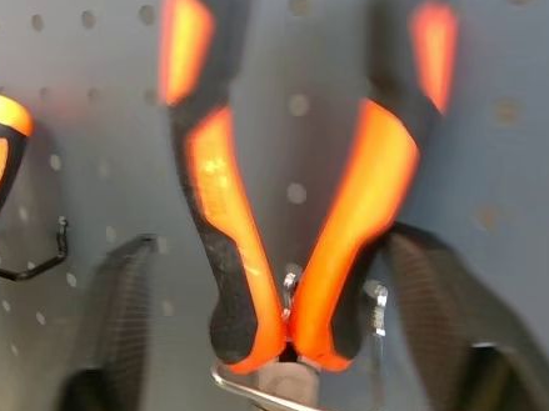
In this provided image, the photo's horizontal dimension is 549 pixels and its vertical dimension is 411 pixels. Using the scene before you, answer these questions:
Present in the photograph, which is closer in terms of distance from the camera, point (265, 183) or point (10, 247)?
point (265, 183)

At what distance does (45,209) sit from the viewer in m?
0.19

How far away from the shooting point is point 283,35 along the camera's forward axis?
0.439ft

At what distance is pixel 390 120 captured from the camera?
10.8 cm

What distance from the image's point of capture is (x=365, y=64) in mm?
127

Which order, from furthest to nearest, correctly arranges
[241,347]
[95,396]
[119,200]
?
1. [119,200]
2. [241,347]
3. [95,396]

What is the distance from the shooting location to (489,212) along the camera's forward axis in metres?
0.13

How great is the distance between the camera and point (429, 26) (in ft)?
0.35

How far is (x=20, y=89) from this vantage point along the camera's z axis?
18.1cm

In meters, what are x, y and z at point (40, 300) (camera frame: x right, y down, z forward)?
(-0.103, 0.042, 0.209)

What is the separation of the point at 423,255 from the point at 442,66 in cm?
4.2

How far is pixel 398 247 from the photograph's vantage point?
0.12 meters

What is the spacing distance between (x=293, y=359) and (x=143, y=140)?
85mm

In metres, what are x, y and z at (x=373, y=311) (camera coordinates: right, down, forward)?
(0.029, 0.031, 0.147)

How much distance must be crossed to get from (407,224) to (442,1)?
0.180 feet

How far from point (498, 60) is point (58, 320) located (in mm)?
191

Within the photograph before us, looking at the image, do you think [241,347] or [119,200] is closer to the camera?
[241,347]

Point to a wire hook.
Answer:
(278, 397)
